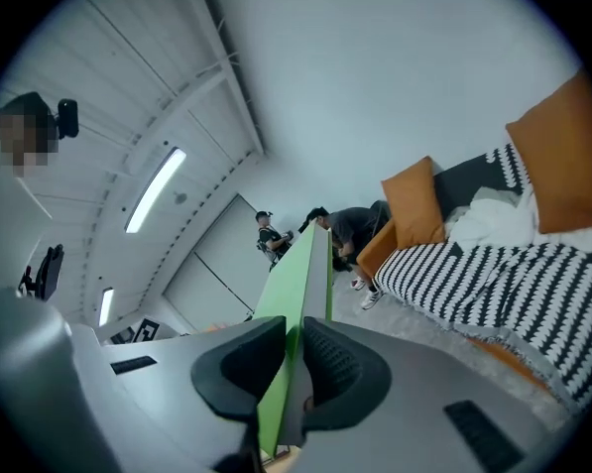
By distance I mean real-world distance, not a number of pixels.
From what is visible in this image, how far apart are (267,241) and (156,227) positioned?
2.33 meters

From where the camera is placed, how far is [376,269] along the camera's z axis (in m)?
1.15

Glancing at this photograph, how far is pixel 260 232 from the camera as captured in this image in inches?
98.01

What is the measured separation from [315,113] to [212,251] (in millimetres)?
3639

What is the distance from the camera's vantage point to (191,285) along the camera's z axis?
11.618 ft

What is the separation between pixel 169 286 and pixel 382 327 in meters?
5.20

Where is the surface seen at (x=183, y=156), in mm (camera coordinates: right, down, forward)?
(-1375, -1010, 1486)

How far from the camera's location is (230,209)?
354.0 centimetres

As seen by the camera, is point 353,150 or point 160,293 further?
point 160,293

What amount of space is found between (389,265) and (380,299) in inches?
22.51

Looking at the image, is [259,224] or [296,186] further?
[296,186]

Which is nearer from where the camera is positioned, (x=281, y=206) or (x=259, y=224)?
(x=259, y=224)

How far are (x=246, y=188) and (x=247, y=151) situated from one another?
0.88m

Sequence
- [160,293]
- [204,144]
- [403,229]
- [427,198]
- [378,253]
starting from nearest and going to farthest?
[427,198] → [403,229] → [378,253] → [204,144] → [160,293]

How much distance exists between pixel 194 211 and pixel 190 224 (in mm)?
372

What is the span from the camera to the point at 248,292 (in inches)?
139.40

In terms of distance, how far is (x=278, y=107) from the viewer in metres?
1.54

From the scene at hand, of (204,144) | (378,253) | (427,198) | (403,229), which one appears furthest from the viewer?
(204,144)

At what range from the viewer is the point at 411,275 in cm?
76.8

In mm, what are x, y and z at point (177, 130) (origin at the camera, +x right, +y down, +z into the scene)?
(-1545, -1414, 1434)

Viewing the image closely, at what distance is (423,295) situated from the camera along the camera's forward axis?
60.7 centimetres

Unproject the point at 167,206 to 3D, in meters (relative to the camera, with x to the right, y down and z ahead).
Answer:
(-2.416, -0.589, 2.293)

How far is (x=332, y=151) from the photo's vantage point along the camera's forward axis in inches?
62.00
